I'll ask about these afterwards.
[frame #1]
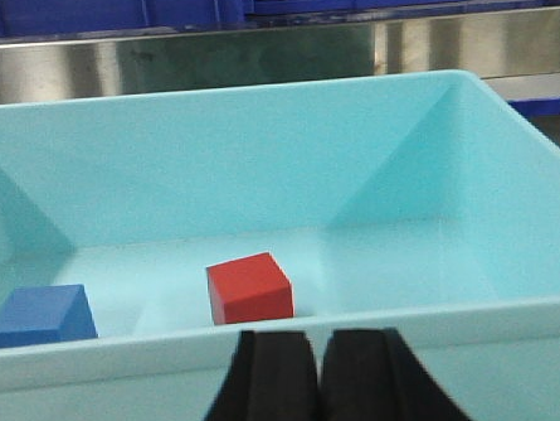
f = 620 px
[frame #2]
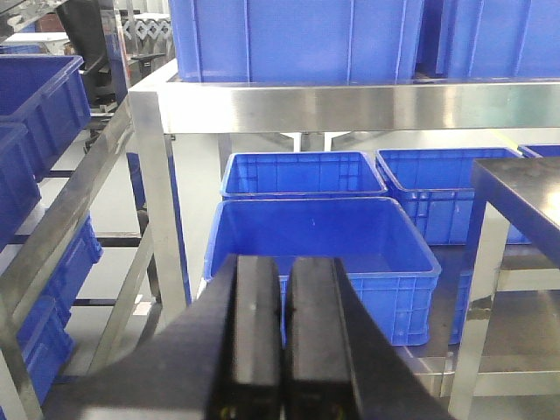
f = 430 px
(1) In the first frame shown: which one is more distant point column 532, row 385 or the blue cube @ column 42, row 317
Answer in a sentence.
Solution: The blue cube @ column 42, row 317 is further.
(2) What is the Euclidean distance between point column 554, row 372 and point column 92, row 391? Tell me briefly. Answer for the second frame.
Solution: Looks like 38 inches.
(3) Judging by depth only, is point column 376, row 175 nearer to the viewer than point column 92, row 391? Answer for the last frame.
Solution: no
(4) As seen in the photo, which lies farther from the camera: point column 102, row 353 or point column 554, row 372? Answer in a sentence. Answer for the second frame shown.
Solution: My answer is point column 102, row 353.
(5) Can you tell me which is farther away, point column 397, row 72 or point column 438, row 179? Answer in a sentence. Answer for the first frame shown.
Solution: That's point column 397, row 72.
